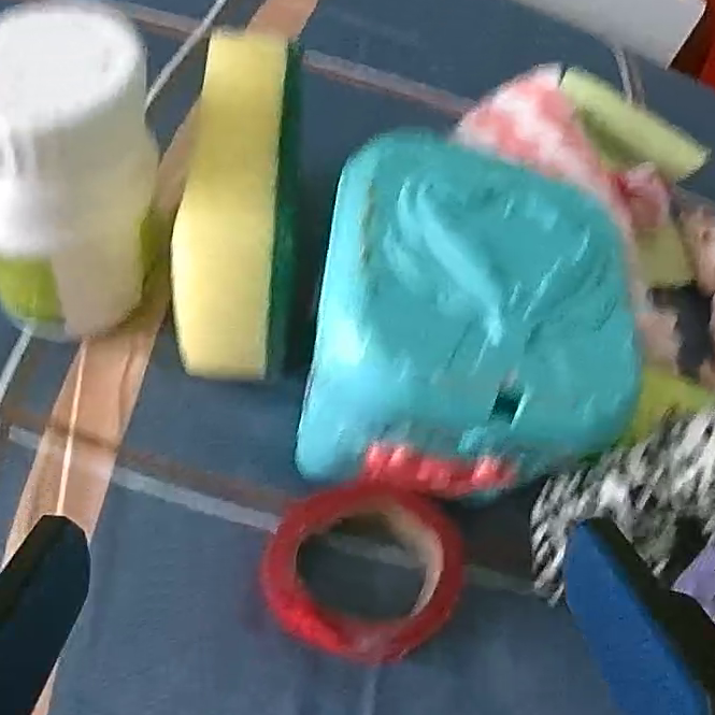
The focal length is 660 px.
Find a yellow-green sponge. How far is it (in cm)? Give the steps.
Position in the image: (234, 211)
Endpoints: (178, 203), (295, 208)
Size in pixels = √((295 − 178)² + (208 − 203)²) = 117 px
Actual size ≈ 3.0 cm
Depth = focal length × actual size / size in pixels = 660 × 3.0 / 117 = 16.9 cm
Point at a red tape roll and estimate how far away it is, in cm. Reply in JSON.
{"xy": [363, 587], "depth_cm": 19.1}
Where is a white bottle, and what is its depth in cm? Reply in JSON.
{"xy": [57, 168], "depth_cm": 14.4}
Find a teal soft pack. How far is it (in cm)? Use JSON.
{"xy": [466, 297], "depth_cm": 14.4}
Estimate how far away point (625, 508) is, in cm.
16.7
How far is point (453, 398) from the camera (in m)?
0.137
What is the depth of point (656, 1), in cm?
39.5
